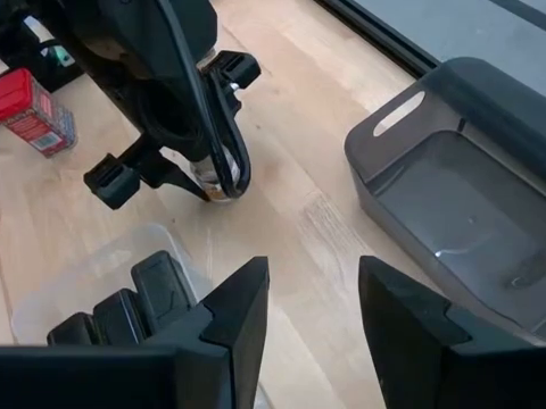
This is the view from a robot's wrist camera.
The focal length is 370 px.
Looking at this photo, is point 291,36 or the dark grey bin seen at 481,216 farther from where the picture was taken?
a. the dark grey bin seen at 481,216
b. point 291,36
-> b.
Distance of point 536,176 from the lens?
a. 308 millimeters
b. 174 millimeters
-> a.
the depth at point 85,299?
a. 216 millimeters
b. 363 millimeters
-> b.
